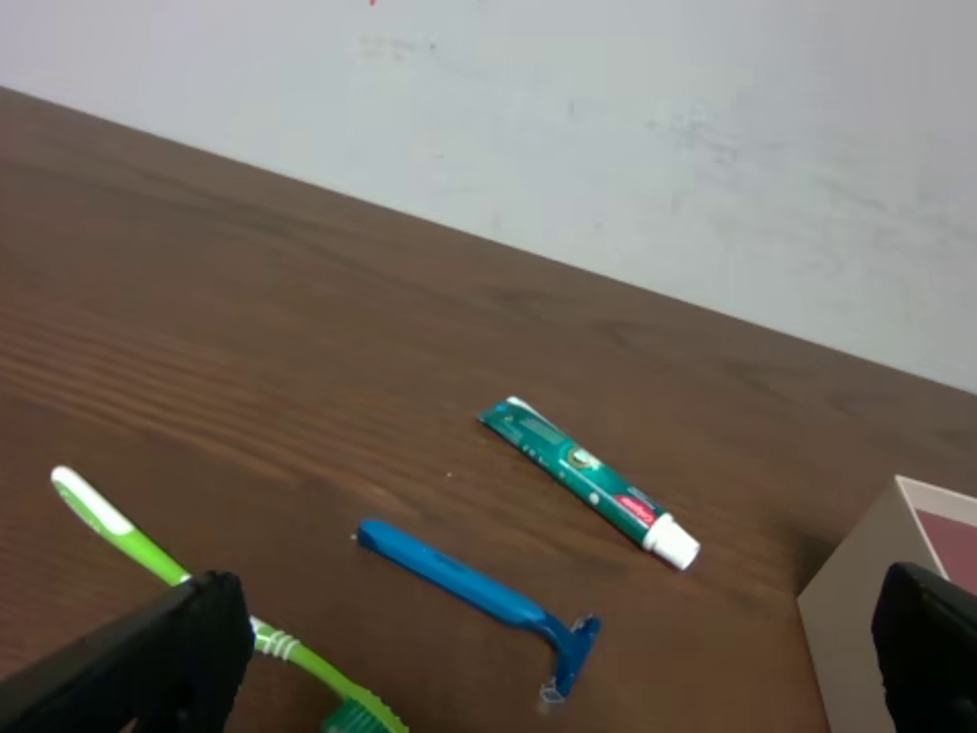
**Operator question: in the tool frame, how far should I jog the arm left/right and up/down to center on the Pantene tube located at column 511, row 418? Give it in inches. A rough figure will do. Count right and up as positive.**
(-1, -5)

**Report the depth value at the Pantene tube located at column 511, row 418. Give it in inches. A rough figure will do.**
15

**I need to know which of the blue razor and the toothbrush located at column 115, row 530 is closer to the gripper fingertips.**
blue razor

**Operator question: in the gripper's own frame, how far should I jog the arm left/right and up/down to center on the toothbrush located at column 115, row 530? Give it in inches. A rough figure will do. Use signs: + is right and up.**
(-7, -4)

